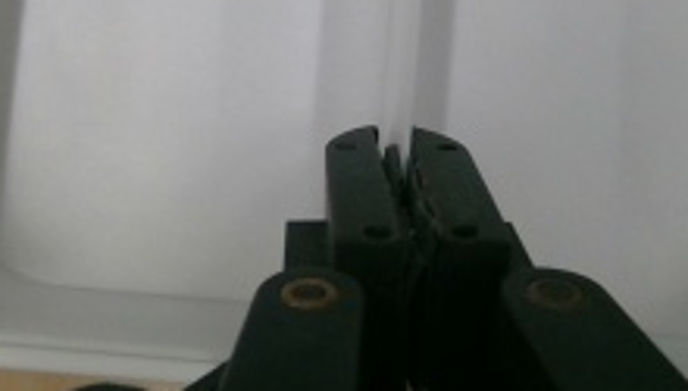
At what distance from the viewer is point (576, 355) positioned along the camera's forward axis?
0.066m

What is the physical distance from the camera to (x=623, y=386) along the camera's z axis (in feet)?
0.199

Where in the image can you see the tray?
[173, 7]

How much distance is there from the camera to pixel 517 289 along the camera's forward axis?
0.248 feet

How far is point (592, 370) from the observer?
0.063 metres

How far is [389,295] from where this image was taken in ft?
0.271

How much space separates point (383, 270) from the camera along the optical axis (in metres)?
0.082
